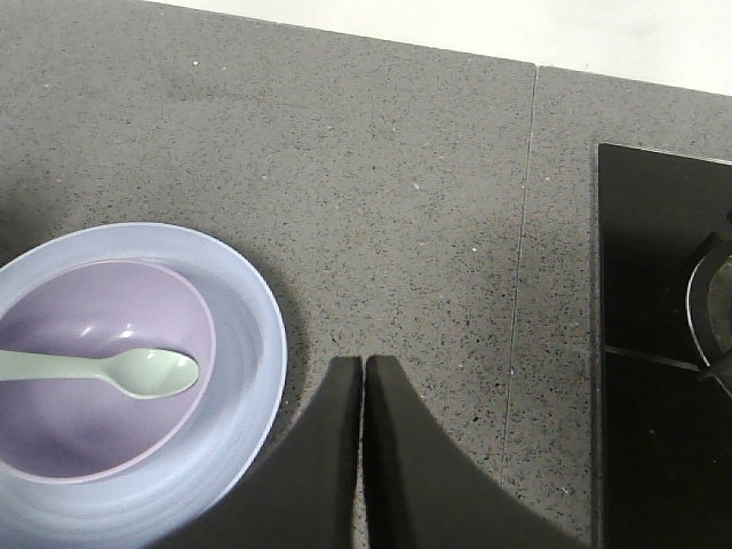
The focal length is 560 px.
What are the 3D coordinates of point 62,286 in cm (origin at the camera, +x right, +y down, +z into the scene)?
(-19.0, 1.9, 35.6)

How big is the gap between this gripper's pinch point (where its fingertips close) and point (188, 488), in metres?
0.239

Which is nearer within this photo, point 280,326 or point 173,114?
point 280,326

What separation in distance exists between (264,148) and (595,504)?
1.199 ft

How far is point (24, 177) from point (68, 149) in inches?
1.67

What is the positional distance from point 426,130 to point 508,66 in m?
0.129

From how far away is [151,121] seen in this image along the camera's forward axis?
20.34 inches

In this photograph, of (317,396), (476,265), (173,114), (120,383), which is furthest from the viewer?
(173,114)

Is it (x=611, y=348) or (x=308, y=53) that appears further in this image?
(x=308, y=53)

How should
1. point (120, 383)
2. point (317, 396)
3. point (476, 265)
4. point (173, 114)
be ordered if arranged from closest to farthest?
point (317, 396), point (120, 383), point (476, 265), point (173, 114)

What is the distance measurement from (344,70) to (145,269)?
0.996 feet

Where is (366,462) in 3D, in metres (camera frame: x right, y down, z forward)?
(0.000, 0.039, 0.106)

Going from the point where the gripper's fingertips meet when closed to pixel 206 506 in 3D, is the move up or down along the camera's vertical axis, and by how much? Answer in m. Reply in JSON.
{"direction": "down", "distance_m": 0.104}

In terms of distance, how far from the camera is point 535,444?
13.63 inches

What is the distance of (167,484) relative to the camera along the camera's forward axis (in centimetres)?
31.5

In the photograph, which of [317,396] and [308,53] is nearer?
[317,396]

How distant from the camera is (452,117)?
0.523 metres

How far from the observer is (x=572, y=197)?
1.536 feet

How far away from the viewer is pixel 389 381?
0.103 m

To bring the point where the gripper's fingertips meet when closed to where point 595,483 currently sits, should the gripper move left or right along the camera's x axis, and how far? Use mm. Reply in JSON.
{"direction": "right", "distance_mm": 133}

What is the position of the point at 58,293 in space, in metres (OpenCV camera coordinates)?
(-0.192, 0.023, 0.356)

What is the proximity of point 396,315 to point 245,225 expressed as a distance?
5.55 inches

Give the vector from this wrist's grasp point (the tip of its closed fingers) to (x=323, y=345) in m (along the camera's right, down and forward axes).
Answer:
(-0.030, 0.031, 0.263)

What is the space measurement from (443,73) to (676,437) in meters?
0.378

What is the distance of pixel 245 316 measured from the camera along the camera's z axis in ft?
1.212

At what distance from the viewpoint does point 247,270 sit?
38.2 centimetres

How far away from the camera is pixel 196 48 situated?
0.585 meters
